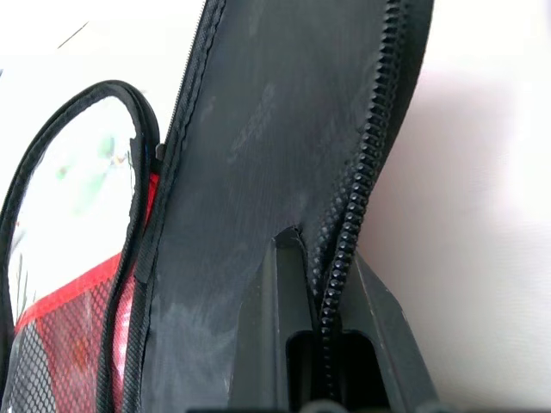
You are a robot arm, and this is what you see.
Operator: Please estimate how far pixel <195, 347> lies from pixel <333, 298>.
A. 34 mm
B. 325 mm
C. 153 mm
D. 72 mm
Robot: D.
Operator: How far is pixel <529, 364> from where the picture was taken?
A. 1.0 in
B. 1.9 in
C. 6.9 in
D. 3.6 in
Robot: D.
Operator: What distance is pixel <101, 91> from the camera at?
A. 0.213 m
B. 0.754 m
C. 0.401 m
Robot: A.
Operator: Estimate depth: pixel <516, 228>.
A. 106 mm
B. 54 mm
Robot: A.
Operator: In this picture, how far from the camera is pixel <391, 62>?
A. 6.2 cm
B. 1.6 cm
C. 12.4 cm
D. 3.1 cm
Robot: A.
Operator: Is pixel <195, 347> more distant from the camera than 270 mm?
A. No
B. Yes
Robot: A.
